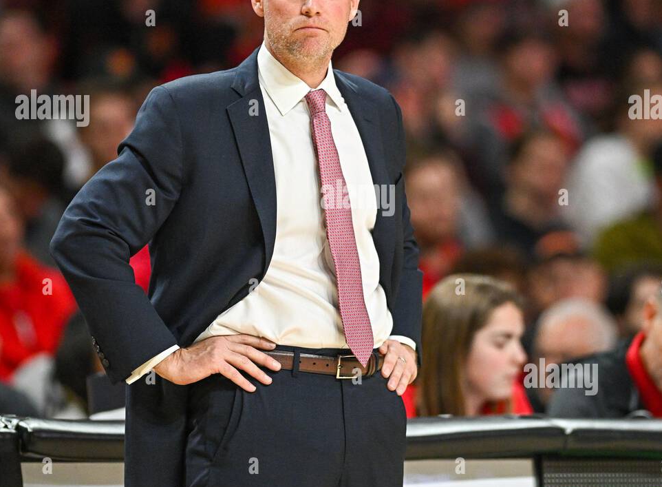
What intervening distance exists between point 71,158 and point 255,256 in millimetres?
6403

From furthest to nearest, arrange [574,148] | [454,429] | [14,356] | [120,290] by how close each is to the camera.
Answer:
1. [574,148]
2. [14,356]
3. [454,429]
4. [120,290]

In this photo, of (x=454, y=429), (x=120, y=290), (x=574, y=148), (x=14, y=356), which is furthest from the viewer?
(x=574, y=148)

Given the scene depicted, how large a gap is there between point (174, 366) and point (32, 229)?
5724 millimetres

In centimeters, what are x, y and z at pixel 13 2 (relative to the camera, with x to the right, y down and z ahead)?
(-140, -106, 1112)

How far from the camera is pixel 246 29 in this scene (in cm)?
1133

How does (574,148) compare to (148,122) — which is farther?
(574,148)

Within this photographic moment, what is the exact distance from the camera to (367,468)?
3660 millimetres

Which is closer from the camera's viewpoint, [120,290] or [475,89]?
[120,290]

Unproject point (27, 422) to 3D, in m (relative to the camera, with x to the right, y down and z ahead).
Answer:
(-0.53, 0.31, 4.41)

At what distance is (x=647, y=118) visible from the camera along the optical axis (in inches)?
452

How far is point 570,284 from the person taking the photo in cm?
896

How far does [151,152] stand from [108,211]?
4.7 inches

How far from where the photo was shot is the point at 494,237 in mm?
10384

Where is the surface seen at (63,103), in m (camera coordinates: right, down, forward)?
(-1.11, -0.58, 10.43)

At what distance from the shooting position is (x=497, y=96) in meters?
11.9

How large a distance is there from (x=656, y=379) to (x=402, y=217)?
2293mm

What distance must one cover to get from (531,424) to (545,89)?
298 inches

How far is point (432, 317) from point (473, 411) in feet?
0.92

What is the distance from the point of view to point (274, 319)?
3.68 m

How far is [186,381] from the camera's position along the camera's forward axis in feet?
11.8

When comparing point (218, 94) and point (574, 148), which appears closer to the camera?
point (218, 94)

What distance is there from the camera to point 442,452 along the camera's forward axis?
463 centimetres
